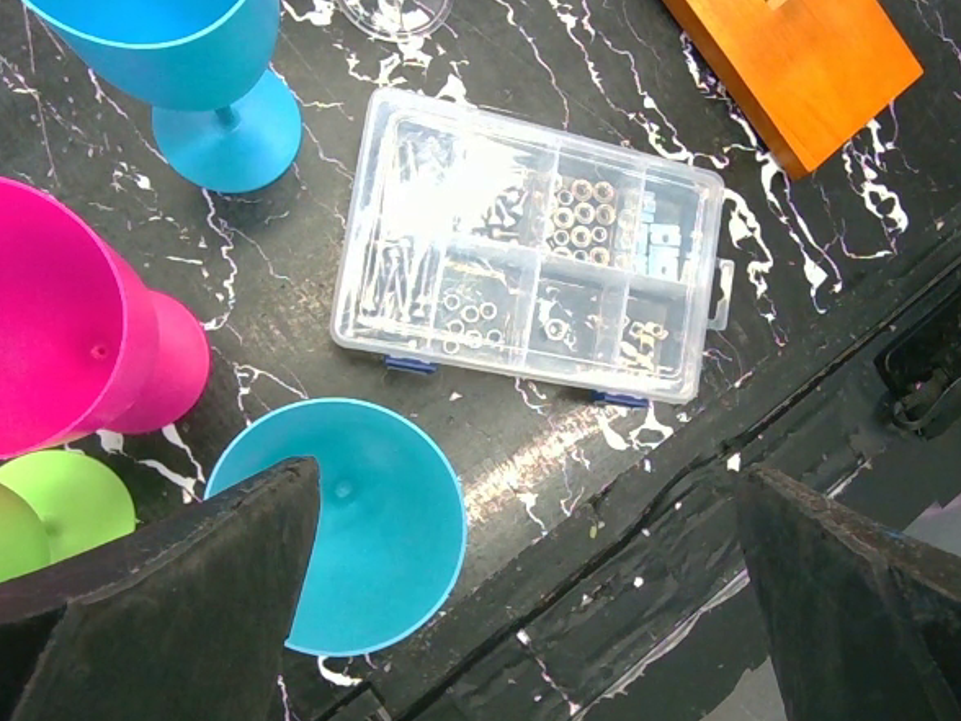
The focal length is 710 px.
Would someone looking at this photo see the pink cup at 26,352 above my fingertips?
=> yes
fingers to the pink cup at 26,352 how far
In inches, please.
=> 9.6
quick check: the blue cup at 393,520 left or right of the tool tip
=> left
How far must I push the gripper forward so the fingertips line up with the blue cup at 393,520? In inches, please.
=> 2.2
